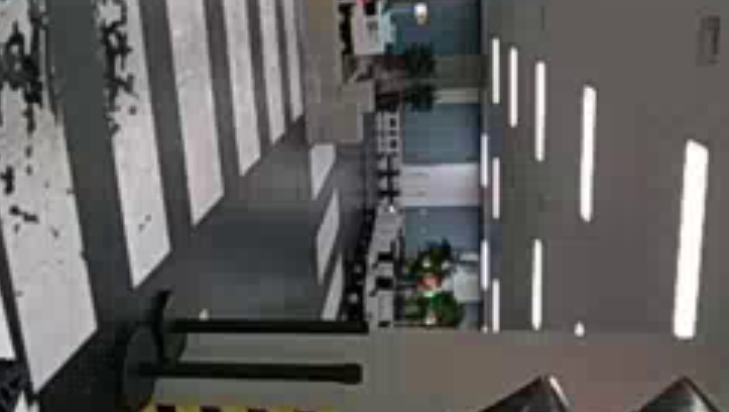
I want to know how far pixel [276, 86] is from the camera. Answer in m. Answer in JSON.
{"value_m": 5.18}

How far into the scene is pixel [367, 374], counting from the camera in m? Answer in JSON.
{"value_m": 2.83}

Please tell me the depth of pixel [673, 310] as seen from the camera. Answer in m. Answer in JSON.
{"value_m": 4.44}

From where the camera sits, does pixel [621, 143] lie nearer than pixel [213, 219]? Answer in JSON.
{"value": false}

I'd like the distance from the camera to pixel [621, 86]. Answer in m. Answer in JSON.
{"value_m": 5.31}

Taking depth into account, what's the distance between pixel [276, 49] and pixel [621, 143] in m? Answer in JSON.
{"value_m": 2.79}

